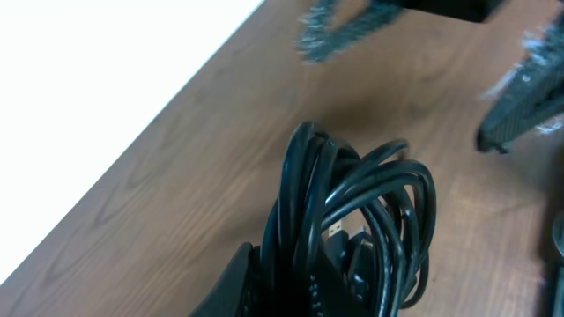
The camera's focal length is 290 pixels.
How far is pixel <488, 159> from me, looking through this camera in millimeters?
~379 mm
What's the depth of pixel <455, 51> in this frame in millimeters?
~506 mm
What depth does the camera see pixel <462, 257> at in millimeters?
~325 mm
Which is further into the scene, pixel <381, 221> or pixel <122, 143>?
pixel <122, 143>
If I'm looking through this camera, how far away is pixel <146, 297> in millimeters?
~424 mm
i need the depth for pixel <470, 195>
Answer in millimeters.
~361 mm
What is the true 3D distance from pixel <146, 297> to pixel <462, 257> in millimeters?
~432 mm
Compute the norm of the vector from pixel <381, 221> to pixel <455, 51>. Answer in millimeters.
~511 mm
